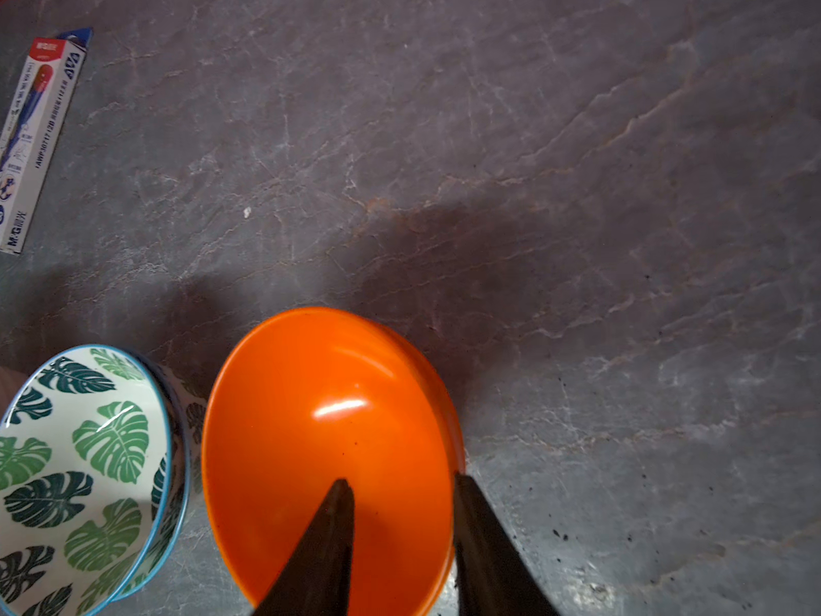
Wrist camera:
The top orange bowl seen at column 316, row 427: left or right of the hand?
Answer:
Left
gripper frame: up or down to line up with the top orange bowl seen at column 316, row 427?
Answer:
Down
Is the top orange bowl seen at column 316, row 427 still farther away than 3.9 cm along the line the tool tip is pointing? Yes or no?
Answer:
Yes
